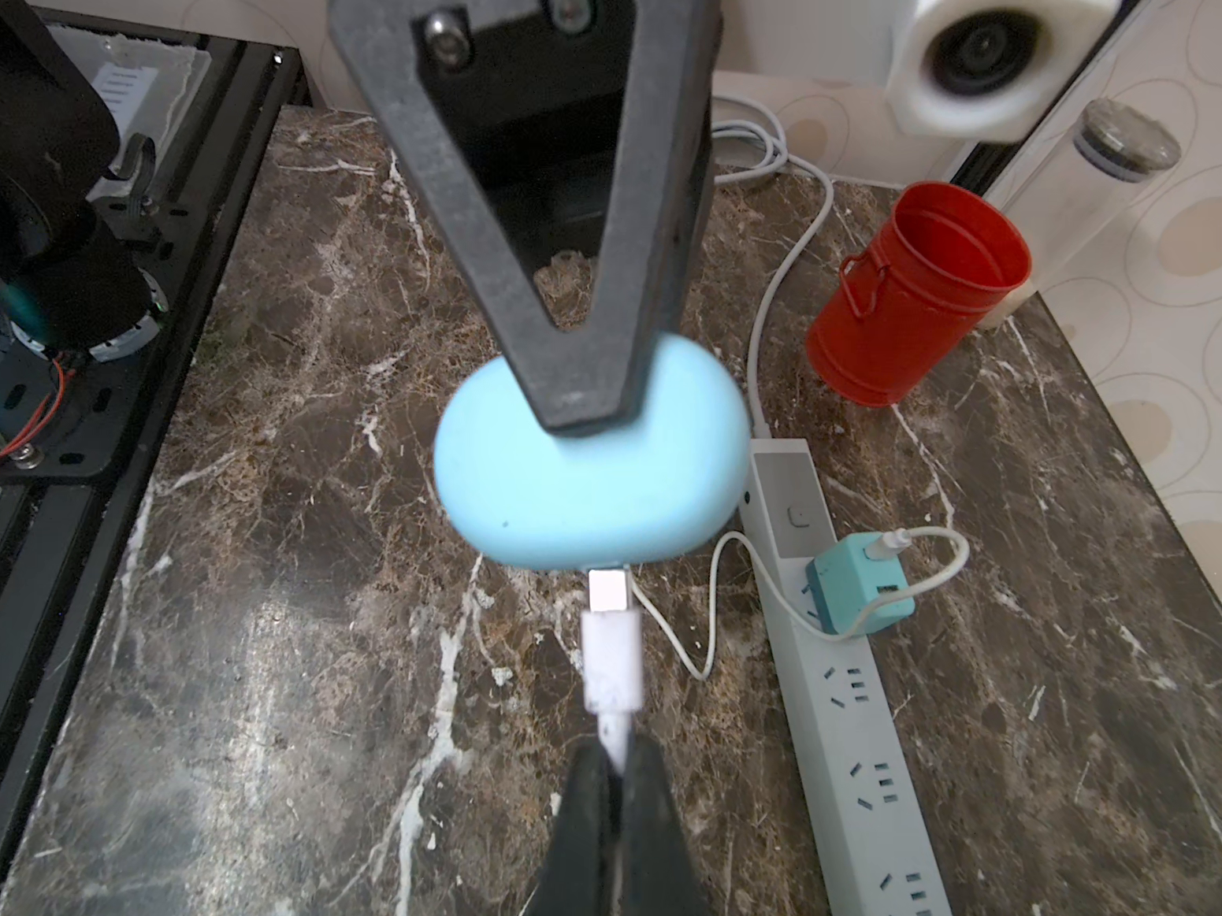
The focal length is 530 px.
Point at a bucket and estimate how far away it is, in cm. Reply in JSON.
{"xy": [940, 280], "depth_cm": 31.8}
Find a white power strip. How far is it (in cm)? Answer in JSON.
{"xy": [887, 897], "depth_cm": 23.5}
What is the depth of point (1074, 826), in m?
0.295
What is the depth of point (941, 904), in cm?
23.7
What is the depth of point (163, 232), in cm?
35.0
